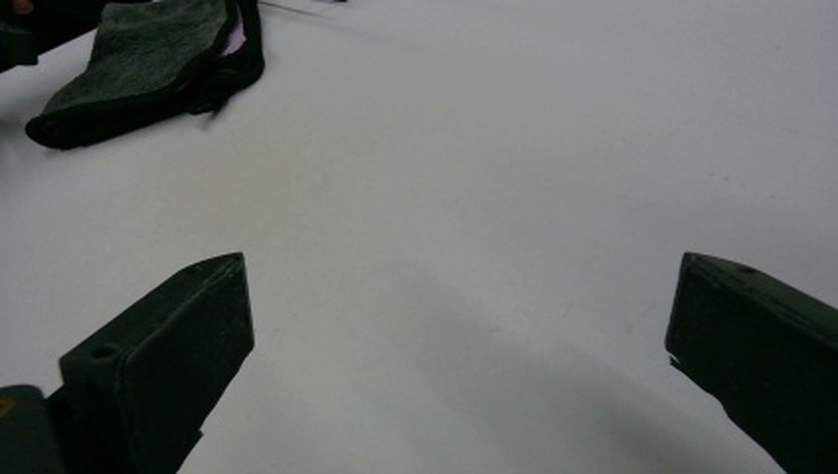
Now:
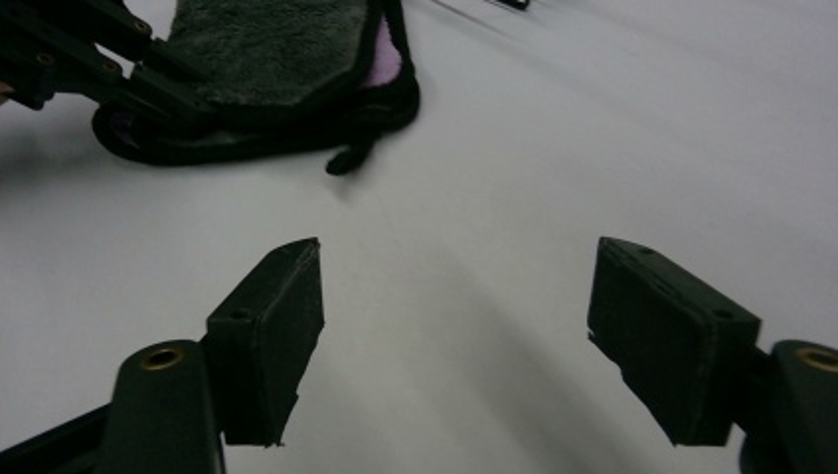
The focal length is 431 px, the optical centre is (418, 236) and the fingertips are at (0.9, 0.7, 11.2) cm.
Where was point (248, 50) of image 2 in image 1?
[143, 57]
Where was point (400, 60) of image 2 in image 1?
[245, 40]
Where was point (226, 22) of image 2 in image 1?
[129, 45]
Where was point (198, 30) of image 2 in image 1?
[110, 53]
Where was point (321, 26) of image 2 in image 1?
[194, 33]
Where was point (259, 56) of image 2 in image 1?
[151, 59]
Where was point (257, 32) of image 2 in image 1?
[151, 46]
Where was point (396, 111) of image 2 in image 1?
[243, 72]
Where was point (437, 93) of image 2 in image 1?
[279, 59]
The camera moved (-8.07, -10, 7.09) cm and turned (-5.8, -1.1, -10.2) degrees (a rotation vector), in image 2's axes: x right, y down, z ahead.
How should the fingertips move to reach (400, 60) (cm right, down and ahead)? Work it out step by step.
Match in image 1: (245, 40)
Lens distortion: small
With the camera's turn undone = (245, 40) rotated by (5.8, 1.1, 10.2) degrees = (288, -43)
Disparity in x = 288 - 400 = -112 px
Pixels from centre = 288 - 418 = -130 px
Depth = (focal length · move right - pixels from centre · move ahead) / disparity = (431 · (-8.07) - (-130) · 7.09) / (-112) = (-3478.17 - (-921.7)) / (-112) = -2556.47 / (-112) = 22.8 cm
Right of the camera = (x - centre x) · depth / focal length = (400 - 418) · 22.8 / 431 = -1.0 cm
Down from the camera = (y - centre y) · depth / focal length = (60 - 236) · 22.8 / 431 = -9.3 cm
Offset = (right, down, depth) - fingertips = (-1.0, -9.3, 22.8) - (0.9, 0.7, 11.2) = (-1.9, -10.0, 11.6) cm
Between the fingers? no
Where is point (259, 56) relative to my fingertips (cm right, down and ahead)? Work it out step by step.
Match in image 1: (151, 59)
Lens distortion: small
With the camera's turn undone = (151, 59) rotated by (5.8, 1.1, 10.2) degrees = (189, -39)
Disparity in y = -39 - 56 = -95 px
Pixels from centre = -39 - 236 = -275 px
Depth = (focal length · move down - pixels from centre · move ahead) / disparity = (431 · (-10) - (-275) · 7.09) / (-95) = (-4310 - (-1949.75)) / (-95) = -2360.25 / (-95) = 24.8 cm
Right of the camera ≈ -9.2 cm
Down from the camera ≈ -10.5 cm
Offset = (right, down, depth) - fingertips = (-9.2, -10.5, 24.8) - (0.9, 0.7, 11.2) = (-10.1, -11.2, 13.6) cm
Between the fingers? no
